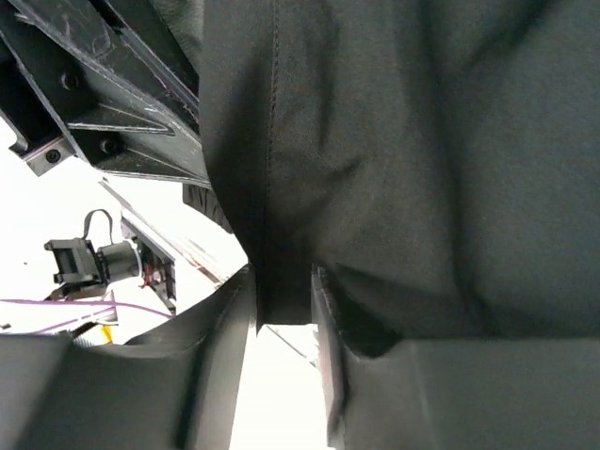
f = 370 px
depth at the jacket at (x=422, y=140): 5.7in
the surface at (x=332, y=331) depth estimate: 3.3in
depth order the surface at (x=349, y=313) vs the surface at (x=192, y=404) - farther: the surface at (x=349, y=313)
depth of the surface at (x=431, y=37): 5.5in
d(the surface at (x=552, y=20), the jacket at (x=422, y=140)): 2.3in
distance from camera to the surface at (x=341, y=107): 5.7in
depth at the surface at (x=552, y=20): 5.1in
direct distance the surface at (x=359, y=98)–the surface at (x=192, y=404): 4.8in
